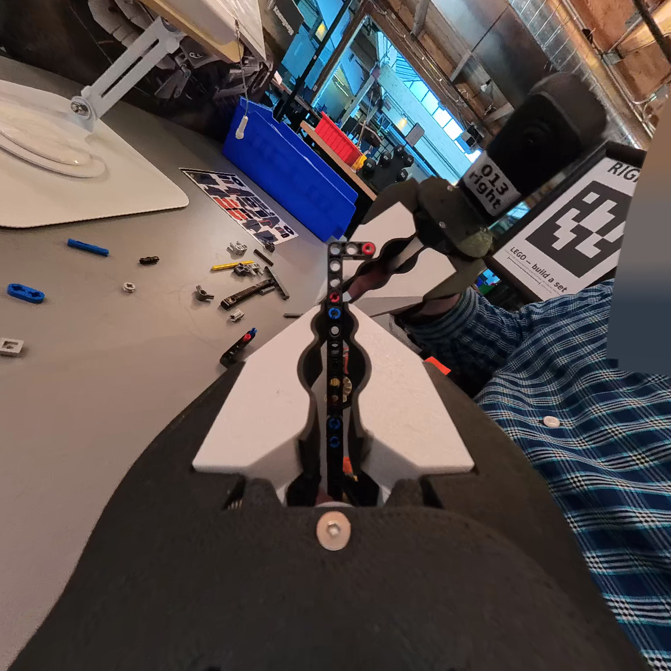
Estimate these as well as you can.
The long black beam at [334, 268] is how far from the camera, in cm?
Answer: ~13.6 cm.
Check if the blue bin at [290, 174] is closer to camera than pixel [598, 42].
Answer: Yep.
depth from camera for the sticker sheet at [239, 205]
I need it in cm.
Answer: ~45.8 cm.
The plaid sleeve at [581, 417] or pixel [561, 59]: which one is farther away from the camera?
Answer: Pixel [561, 59].
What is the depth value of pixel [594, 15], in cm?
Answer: ~273.2 cm.
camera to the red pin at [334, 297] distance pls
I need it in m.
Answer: ~0.131 m.
